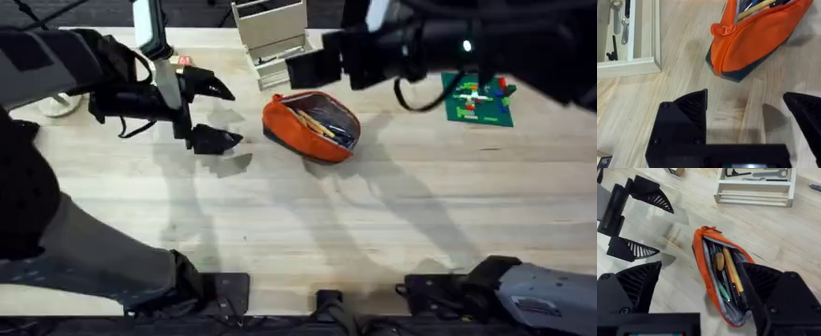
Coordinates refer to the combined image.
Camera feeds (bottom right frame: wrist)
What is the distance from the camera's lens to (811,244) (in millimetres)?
398

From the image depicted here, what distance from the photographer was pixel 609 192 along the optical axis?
310mm

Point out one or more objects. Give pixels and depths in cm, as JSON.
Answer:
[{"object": "bag", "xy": [707, 275], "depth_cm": 35.6}]

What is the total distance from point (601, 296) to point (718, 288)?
0.256 meters

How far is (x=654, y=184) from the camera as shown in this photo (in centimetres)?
35.6

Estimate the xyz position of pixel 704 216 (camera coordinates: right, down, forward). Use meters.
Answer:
(-0.013, -0.098, 0.473)

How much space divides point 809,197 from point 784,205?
2.39 inches

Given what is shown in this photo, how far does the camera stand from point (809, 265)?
0.389 meters

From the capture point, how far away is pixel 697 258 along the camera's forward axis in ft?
1.325

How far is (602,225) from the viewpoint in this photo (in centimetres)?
31.2

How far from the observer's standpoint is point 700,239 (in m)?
0.362

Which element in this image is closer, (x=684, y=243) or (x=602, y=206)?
(x=602, y=206)

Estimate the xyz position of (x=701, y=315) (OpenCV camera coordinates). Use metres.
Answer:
(-0.019, 0.153, 0.416)

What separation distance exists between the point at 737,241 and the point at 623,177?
0.465 meters

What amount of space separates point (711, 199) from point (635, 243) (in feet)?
0.804

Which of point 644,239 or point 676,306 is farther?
point 644,239

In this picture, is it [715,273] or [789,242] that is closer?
[715,273]

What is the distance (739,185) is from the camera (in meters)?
0.434
